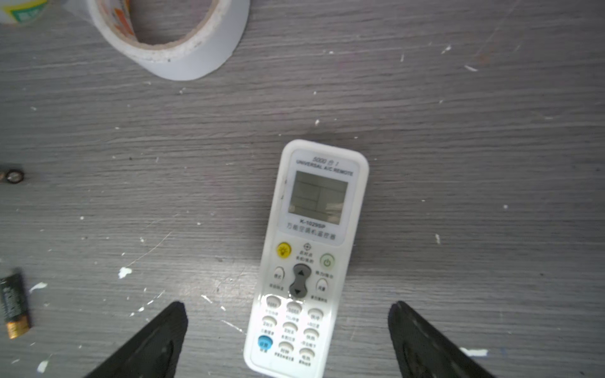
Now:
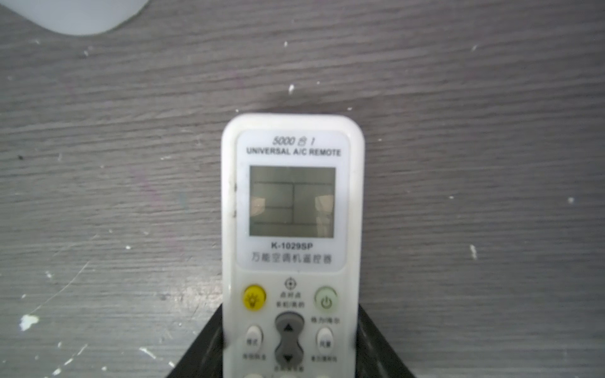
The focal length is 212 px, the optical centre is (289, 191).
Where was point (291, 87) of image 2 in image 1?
[317, 121]
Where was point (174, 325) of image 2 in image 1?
[227, 280]
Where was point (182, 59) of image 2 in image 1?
[245, 99]
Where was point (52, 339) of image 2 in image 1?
[140, 285]
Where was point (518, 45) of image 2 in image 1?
[470, 101]
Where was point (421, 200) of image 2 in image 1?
[402, 202]
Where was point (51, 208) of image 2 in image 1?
[148, 193]
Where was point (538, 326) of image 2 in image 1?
[482, 293]
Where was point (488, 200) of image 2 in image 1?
[448, 204]
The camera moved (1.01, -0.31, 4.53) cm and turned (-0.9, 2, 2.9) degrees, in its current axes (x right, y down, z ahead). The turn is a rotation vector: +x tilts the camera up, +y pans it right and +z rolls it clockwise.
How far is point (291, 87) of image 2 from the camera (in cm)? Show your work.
In image 1: (317, 121)
Lens distortion: small, but non-square pixels can throw off triangulation
Depth by eye ≈ 9.2 cm
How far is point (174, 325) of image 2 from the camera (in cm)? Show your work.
In image 1: (227, 280)
Lens distortion: small, but non-square pixels can throw off triangulation
Depth by eye ≈ 10.4 cm
